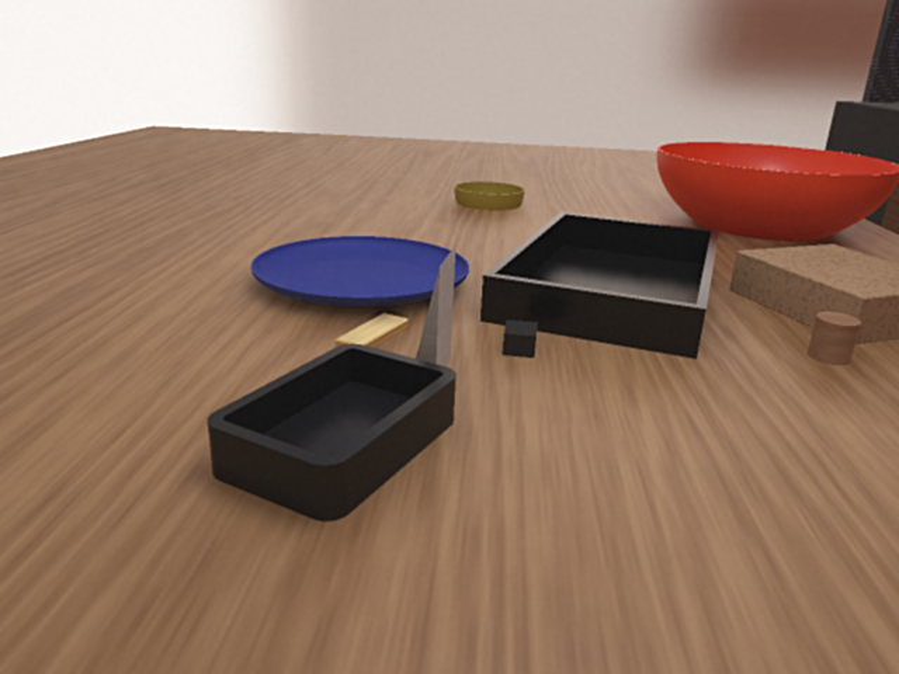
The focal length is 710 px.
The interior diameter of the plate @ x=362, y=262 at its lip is 15.9 cm.
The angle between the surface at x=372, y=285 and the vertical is 90°.
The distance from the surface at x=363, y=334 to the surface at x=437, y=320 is 8.0 cm.
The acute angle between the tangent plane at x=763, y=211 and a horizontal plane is 55°.
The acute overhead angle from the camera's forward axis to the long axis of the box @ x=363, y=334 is 26°.
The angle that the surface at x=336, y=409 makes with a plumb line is 90°.
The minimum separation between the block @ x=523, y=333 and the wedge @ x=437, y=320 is 3.2 cm.
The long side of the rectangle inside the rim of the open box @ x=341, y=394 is 9.0 cm.
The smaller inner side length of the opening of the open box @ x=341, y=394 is 5.6 cm.
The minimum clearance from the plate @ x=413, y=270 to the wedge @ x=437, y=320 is 6.6 cm.
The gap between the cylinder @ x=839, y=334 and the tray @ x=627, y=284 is 6.4 cm.
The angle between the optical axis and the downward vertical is 68°.
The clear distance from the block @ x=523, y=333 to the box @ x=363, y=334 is 6.3 cm.
